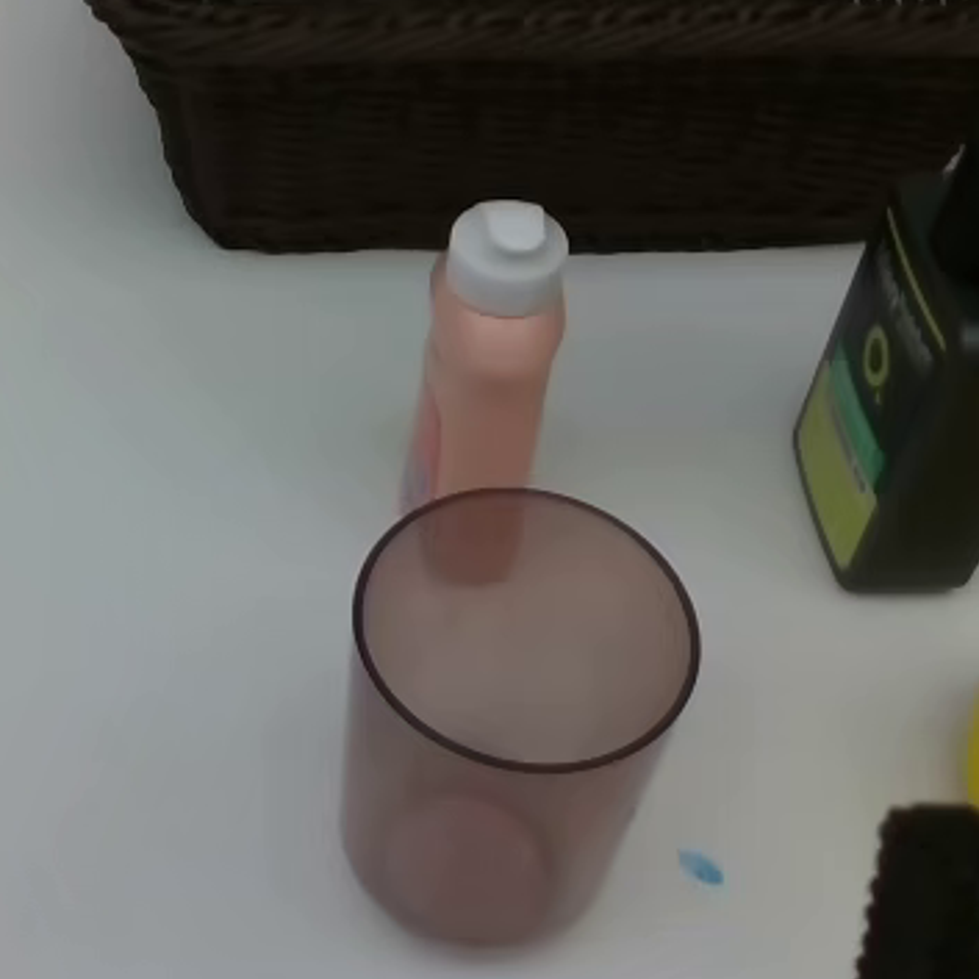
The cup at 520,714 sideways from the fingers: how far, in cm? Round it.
right by 5 cm
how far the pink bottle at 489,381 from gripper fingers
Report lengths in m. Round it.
0.29 m
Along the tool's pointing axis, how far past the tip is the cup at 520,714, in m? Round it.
0.22 m
